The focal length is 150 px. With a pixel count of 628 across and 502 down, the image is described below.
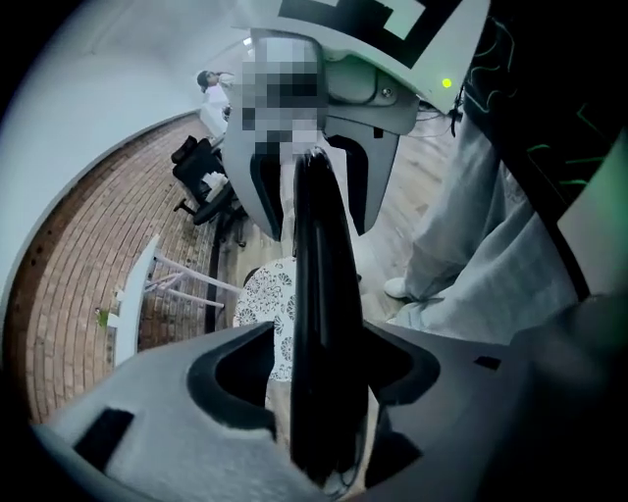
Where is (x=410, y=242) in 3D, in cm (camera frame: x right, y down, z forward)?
(60.4, -4.2, 83.9)

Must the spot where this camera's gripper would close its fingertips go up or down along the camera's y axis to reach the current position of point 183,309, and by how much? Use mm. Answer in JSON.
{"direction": "down", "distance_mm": 415}

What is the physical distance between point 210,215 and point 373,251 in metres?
1.257

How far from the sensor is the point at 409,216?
90.8 cm

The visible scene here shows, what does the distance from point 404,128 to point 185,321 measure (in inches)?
57.02

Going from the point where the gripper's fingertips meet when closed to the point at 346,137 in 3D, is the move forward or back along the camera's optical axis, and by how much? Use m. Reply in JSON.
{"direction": "back", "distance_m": 0.032}

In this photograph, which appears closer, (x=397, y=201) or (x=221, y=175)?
(x=397, y=201)

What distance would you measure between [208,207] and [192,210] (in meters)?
0.309

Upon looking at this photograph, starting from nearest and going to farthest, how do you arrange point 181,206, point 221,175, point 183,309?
point 183,309 < point 181,206 < point 221,175

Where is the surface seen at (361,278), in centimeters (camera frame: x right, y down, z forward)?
(28.3, 18.0, 86.3)

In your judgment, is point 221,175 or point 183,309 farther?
point 221,175

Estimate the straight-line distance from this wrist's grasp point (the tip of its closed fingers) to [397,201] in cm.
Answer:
114.2

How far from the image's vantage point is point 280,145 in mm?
79

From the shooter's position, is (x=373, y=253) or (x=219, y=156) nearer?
(x=373, y=253)

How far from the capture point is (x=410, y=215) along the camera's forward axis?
90.9 cm

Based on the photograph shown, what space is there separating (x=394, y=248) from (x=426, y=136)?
1.476m

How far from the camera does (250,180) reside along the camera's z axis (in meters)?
0.094

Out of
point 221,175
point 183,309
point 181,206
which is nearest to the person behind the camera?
point 183,309

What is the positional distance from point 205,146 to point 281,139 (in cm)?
180.1

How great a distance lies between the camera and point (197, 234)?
1296mm

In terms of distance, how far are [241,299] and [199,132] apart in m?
2.989

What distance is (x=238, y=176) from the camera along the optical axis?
0.299ft

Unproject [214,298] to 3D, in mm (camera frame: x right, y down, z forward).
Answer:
(-929, 459, 1185)

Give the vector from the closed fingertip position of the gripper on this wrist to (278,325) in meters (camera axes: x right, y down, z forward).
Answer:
(-0.130, 0.200, 0.345)

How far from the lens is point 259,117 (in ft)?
0.215

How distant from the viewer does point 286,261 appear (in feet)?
1.795

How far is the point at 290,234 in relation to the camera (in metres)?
1.212
